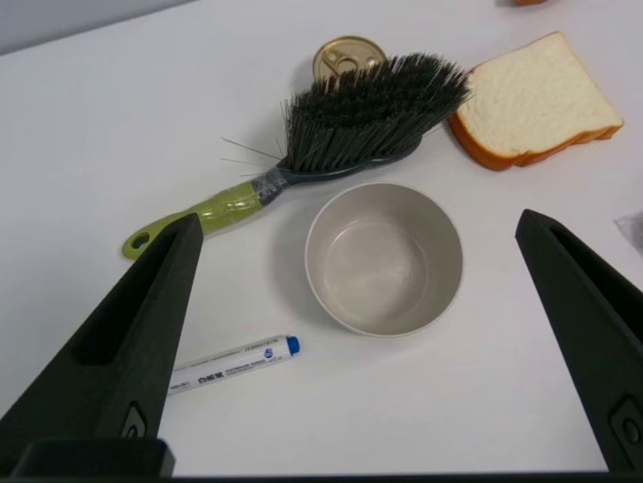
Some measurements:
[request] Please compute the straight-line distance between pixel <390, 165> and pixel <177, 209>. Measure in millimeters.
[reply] roughly 192 mm
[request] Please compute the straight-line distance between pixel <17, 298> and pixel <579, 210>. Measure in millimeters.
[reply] roughly 481 mm
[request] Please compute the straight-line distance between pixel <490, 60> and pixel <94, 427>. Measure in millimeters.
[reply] roughly 423 mm
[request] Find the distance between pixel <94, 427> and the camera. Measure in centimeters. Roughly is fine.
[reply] 6 cm, roughly.
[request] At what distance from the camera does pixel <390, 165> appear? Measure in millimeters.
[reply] I'd say 387 mm.
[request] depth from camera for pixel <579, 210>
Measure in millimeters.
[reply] Close to 368 mm.
